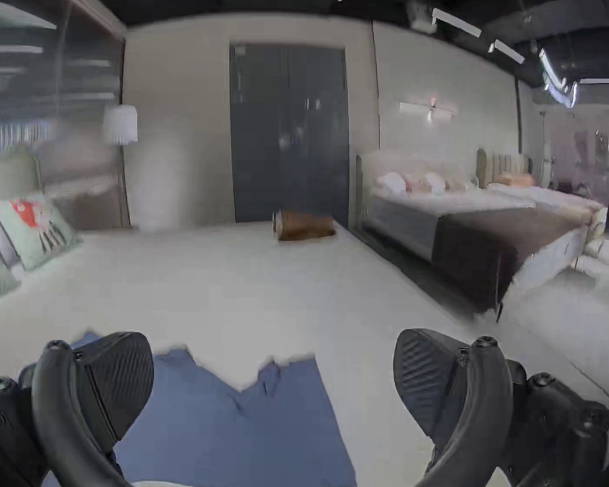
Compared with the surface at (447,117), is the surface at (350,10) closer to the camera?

Yep.

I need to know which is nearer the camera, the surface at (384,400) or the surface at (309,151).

The surface at (384,400).

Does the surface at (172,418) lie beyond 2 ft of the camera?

Nope.

